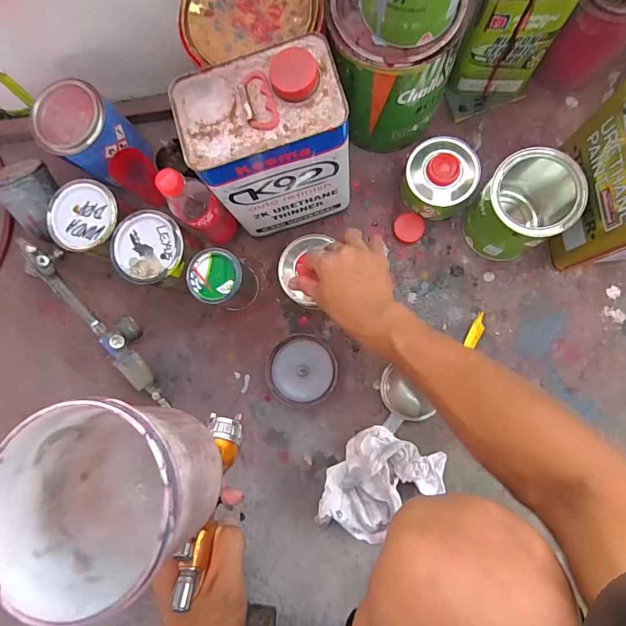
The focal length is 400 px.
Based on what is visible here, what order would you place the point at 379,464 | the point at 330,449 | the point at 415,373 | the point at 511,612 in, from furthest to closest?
1. the point at 330,449
2. the point at 379,464
3. the point at 415,373
4. the point at 511,612

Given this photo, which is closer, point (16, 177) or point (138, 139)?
point (16, 177)

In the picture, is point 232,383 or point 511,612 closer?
point 511,612

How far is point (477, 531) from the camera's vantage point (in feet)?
0.739

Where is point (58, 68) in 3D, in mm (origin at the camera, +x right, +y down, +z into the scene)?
(-390, -374, 609)

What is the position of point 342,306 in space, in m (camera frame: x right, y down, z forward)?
(0.032, -0.007, 0.439)

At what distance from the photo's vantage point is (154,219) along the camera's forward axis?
54.8 cm

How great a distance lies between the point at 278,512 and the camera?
597 mm

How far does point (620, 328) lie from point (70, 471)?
68.5 cm

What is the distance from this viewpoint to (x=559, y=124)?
613mm

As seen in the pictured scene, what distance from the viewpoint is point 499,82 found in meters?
0.604

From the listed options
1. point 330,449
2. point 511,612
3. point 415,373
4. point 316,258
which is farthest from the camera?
point 330,449

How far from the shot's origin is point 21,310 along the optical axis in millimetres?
664

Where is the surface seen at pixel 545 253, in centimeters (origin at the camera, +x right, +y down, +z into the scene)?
(34.8, -8.9, 59.6)

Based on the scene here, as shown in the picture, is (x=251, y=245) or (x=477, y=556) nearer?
(x=477, y=556)

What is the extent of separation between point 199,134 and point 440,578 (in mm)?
414

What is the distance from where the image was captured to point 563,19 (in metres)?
0.484

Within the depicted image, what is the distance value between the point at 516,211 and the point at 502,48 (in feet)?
0.719

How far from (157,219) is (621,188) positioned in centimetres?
56.0

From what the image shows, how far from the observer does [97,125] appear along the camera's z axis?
0.553 meters

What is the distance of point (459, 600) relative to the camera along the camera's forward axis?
198 mm

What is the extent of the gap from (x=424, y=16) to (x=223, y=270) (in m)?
0.372

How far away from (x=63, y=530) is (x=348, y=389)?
16.45 inches
